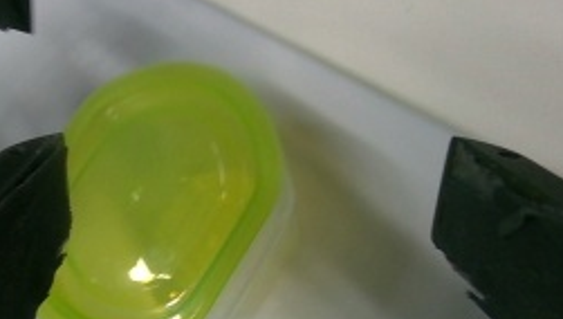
Input: what is distance between the yellow-green container located at <171, 203> and the point at <413, 90>
Output: 4.0 in
Input: Is the point at <407, 52> nearer than 4 in to the camera or not? Answer yes or no.
Output: no
Input: Tell me the distance between the camera and the yellow-green container located at <171, 203>.
Output: 6.2 in
Input: How far away does the point at <360, 21> sit from the point where this was shot?
Output: 8.6 in
Input: Estimate the camera's range to the point at <528, 286>.
Output: 3.1 in
